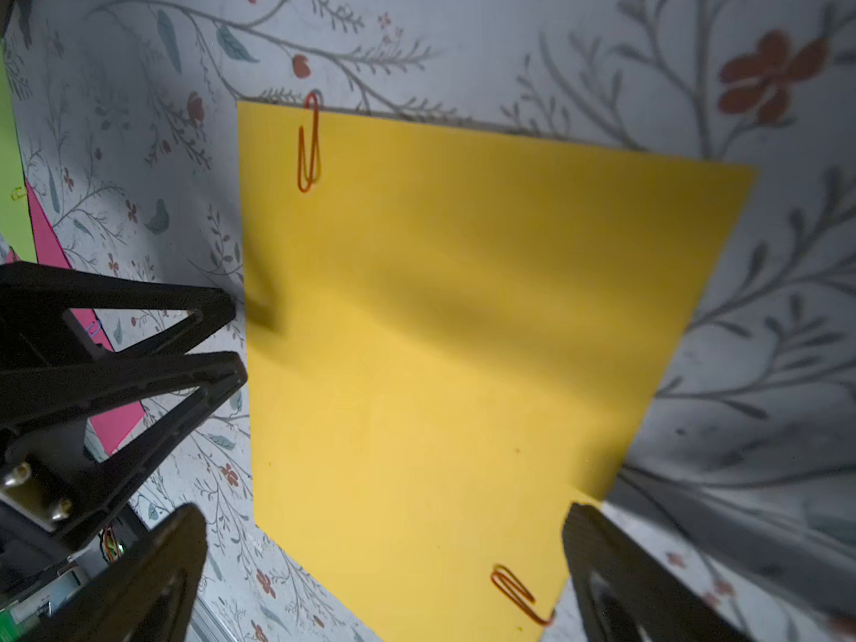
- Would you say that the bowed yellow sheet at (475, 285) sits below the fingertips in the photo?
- no
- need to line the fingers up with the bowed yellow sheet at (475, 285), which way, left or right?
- right
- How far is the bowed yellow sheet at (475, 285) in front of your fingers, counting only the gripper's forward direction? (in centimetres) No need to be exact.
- 3 cm
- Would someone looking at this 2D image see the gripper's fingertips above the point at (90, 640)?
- yes
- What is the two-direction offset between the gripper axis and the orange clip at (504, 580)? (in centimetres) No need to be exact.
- right by 4 cm; down by 4 cm
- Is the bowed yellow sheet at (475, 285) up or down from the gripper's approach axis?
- up
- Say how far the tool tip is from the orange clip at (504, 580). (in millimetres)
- 60 mm
